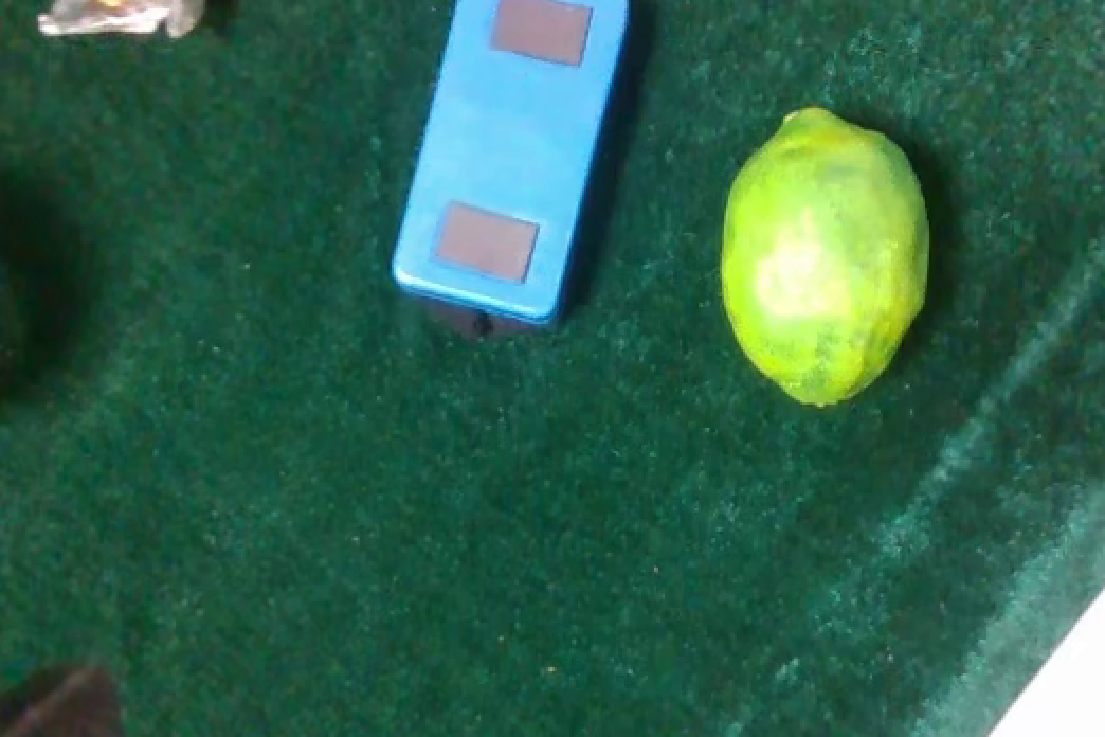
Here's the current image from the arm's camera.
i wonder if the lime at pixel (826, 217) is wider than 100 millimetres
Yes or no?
No
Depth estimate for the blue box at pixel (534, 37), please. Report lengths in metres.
About 0.412 metres from the camera.
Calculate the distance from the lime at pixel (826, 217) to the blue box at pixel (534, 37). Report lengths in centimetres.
Best guess: 11.3 centimetres.
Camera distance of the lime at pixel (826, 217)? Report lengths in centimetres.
Estimated at 37.7 centimetres.
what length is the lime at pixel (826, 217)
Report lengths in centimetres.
9.0 centimetres end to end.
